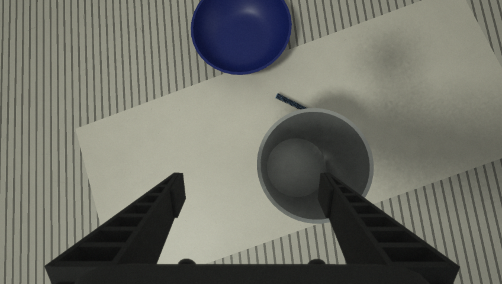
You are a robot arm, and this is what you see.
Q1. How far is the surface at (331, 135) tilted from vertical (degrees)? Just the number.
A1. 2

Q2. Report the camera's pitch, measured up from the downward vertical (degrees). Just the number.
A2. 8

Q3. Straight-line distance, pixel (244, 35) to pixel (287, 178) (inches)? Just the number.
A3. 7.7

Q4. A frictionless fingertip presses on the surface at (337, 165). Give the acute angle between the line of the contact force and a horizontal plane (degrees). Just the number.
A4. 3

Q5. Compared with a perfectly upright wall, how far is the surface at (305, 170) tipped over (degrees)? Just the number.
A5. 90

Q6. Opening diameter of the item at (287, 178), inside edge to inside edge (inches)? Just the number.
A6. 3.2

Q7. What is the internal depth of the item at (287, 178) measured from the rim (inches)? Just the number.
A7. 4.5

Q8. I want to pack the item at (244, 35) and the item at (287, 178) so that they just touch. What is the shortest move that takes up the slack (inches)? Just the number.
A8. 3.1

